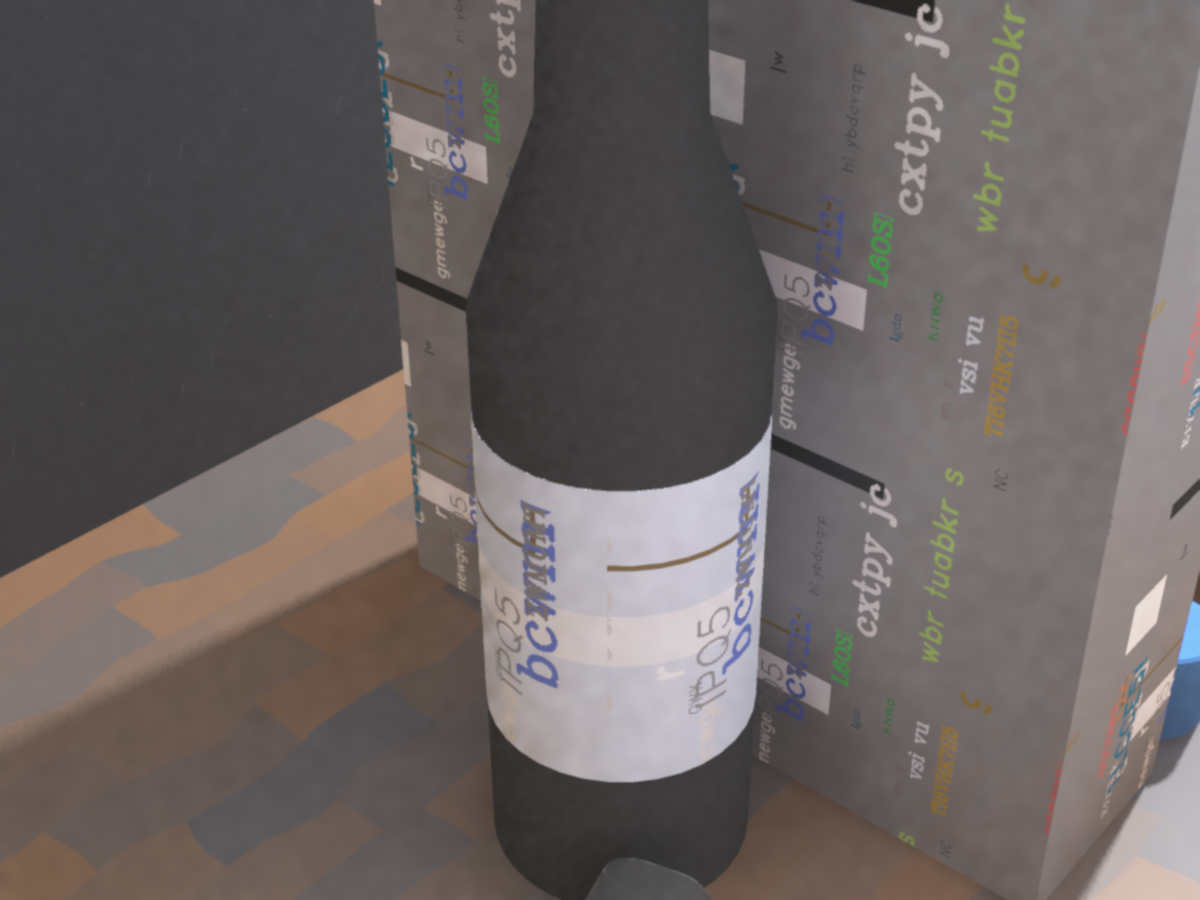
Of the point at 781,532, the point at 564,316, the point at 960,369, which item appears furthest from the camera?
the point at 781,532

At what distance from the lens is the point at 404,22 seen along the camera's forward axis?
40.0cm

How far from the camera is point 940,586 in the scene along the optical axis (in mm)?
366

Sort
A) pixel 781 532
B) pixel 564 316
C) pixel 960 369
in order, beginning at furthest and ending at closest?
pixel 781 532 → pixel 960 369 → pixel 564 316

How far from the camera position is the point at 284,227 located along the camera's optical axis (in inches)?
20.51

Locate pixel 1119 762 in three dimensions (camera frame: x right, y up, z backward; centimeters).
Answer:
(11.7, -7.1, -40.0)

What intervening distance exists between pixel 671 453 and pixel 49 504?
0.786 feet

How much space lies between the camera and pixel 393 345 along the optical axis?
22.66 inches

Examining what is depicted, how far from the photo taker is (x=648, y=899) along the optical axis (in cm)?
36.1

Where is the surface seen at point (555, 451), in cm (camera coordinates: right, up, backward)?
(-0.8, 0.0, -32.7)

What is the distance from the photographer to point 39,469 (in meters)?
0.489

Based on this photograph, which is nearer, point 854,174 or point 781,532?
point 854,174

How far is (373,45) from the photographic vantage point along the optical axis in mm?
519

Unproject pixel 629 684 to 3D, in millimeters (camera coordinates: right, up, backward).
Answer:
(6, -47, -356)

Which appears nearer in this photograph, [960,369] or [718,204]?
[718,204]

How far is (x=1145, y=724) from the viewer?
0.405m

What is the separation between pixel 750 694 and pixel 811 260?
97 mm

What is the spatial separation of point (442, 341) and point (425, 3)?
88 mm

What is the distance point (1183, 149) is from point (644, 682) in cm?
14.6

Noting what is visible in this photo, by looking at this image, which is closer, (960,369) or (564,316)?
(564,316)

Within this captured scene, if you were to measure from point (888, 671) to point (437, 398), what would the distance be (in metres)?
0.139

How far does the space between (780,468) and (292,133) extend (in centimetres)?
20.4

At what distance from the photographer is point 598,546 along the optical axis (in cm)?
33.6
